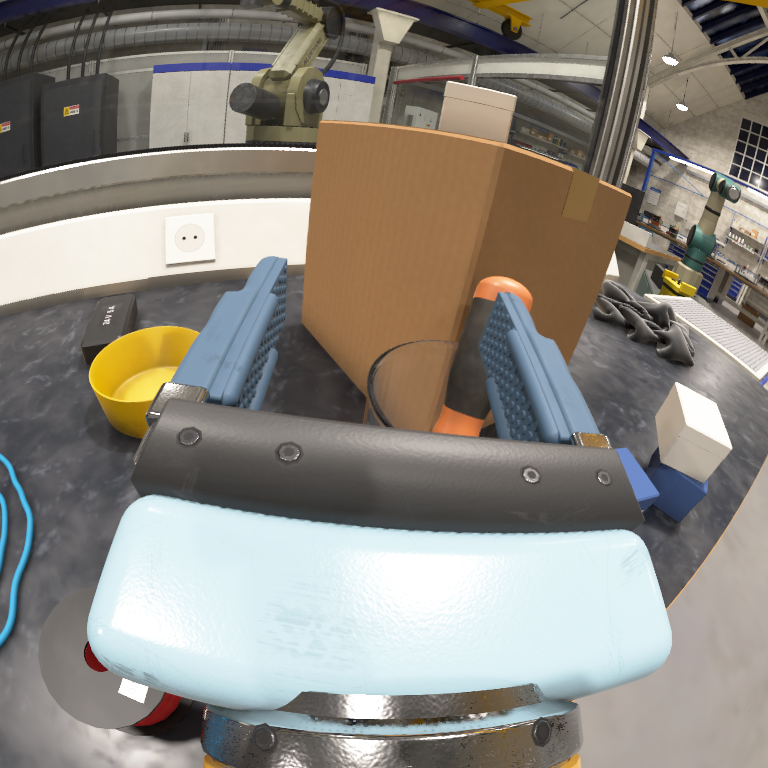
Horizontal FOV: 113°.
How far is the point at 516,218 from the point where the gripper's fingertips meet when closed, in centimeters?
14.3

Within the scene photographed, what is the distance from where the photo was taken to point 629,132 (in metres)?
0.862

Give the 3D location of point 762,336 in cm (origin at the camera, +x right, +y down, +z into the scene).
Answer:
(672.7, -84.4, 452.5)

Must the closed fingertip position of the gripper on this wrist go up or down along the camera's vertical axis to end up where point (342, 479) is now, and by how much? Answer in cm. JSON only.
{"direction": "down", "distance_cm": 4.7}

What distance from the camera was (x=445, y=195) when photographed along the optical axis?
0.239 metres

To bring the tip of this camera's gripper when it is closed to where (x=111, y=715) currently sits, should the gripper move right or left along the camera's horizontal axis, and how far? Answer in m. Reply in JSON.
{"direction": "left", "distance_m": 0.127}

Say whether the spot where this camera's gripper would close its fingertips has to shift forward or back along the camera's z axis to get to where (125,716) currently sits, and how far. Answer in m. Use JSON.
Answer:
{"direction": "back", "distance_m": 0.049}

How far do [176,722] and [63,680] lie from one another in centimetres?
6.8

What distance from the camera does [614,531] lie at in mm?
60

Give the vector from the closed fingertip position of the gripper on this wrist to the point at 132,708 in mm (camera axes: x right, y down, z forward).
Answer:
(-117, 180, -44)

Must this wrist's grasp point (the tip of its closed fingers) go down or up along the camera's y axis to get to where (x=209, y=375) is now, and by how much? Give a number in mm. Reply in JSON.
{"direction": "down", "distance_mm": 30}

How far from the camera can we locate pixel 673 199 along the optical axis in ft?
29.178

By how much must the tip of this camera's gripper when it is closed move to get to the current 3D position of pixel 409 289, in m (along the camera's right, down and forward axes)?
(0.018, -0.042, 0.147)

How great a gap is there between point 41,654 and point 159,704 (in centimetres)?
6.8

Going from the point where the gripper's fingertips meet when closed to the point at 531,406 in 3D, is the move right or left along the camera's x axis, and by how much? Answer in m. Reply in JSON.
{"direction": "right", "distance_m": 0.039}

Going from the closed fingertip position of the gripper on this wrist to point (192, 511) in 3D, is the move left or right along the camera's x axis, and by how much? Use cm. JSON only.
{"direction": "left", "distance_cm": 3.1}

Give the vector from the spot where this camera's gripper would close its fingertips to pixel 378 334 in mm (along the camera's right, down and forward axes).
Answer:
(-7, -13, 199)

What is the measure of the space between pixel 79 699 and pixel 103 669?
0.032 meters

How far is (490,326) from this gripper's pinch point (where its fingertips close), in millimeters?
41

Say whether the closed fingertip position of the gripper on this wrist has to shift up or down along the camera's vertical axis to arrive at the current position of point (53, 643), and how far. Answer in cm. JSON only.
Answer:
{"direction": "down", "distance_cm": 16.4}
